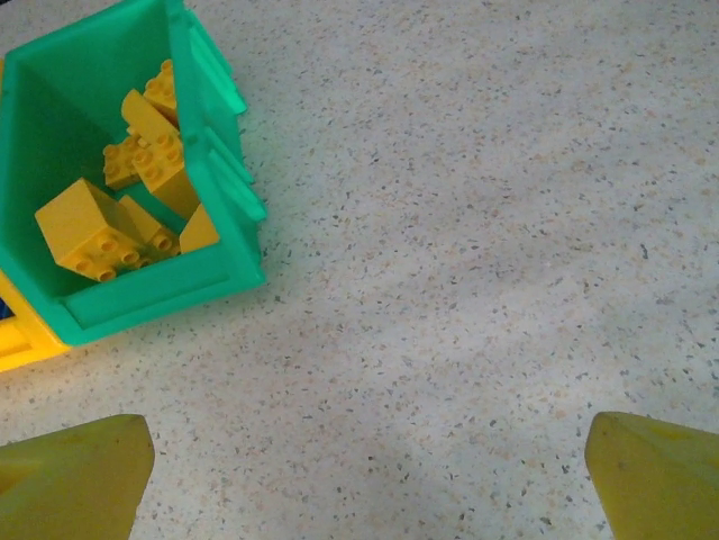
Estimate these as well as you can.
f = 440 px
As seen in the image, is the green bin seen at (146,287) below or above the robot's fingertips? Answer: Above.
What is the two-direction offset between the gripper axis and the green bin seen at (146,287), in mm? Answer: 114 mm to the left and 35 mm down.
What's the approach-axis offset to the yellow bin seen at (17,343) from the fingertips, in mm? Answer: About 131 mm.
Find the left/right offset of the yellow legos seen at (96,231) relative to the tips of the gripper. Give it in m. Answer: 0.134 m to the left.
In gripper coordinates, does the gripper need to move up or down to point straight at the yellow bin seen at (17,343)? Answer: Down.
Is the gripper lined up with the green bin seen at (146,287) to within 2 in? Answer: No.
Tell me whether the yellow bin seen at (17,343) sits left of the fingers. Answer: Yes.
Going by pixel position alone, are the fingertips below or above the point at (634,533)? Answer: Above.
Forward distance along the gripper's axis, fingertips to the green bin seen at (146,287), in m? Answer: About 0.133 m.
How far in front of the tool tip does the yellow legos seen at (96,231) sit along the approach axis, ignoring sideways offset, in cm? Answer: About 13.5 cm.
